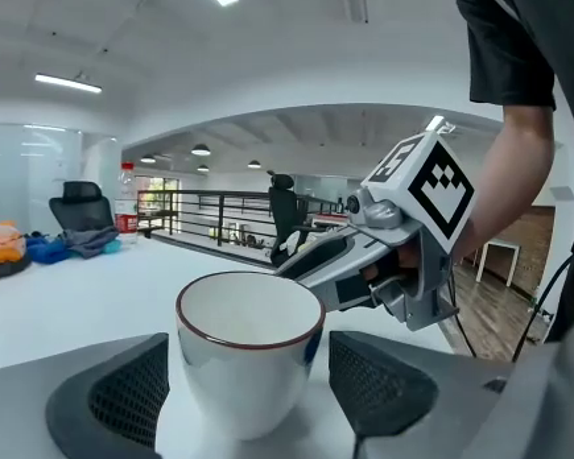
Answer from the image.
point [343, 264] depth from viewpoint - 0.5 feet
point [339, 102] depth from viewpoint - 7.5 feet
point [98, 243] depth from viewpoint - 1.1 feet
